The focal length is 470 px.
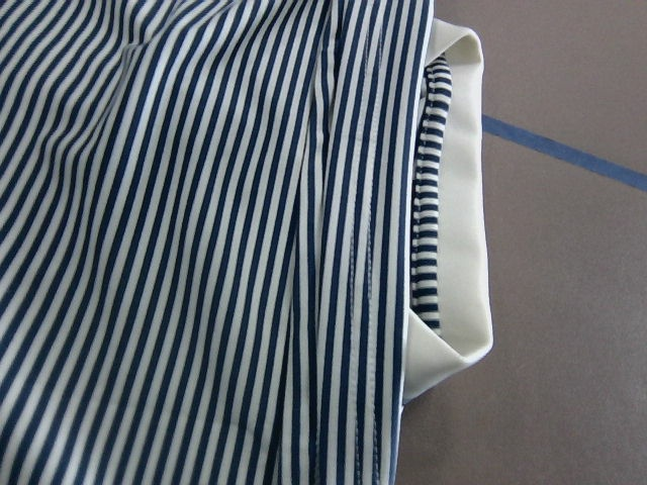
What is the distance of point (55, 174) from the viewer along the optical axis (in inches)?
7.31

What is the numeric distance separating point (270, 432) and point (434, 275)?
0.088 metres

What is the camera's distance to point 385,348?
0.168 meters

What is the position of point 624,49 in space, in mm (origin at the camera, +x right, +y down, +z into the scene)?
(182, -117, 282)

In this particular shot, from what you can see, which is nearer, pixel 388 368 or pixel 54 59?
pixel 388 368

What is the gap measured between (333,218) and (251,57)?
86 millimetres

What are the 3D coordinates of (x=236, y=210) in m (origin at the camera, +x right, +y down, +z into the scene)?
(-0.035, -0.012, 0.186)

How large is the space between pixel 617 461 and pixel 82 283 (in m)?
0.229

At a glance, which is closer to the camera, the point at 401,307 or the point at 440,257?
the point at 401,307

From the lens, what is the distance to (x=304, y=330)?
0.173 meters

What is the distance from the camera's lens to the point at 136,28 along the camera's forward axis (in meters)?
0.209

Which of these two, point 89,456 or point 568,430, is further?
point 568,430

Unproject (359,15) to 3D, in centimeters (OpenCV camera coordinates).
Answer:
(1.6, -10.4, 21.6)

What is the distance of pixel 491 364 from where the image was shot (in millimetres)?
201

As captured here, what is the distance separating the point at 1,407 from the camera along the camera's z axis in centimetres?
15.3

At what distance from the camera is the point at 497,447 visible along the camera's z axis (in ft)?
0.623

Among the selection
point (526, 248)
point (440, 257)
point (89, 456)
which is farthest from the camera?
point (526, 248)

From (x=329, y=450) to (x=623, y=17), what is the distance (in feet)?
1.020

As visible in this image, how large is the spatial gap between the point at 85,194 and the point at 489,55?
21.8cm

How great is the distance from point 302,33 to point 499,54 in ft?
0.386

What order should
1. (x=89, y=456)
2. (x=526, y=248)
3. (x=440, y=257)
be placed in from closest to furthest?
1. (x=89, y=456)
2. (x=440, y=257)
3. (x=526, y=248)

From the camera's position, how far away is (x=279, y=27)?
21.6cm

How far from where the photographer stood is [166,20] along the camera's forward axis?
210 mm
